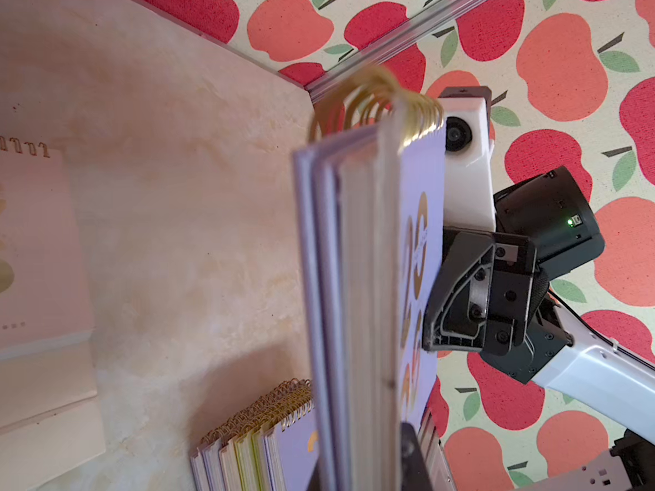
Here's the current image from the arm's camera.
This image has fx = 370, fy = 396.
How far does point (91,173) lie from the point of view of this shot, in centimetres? 33.7 cm.
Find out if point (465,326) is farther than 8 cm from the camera Yes
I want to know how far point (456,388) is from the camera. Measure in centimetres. Estimated at 80.3 cm.
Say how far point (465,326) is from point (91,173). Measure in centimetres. It's about 32.6 cm.
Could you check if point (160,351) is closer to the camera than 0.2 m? No
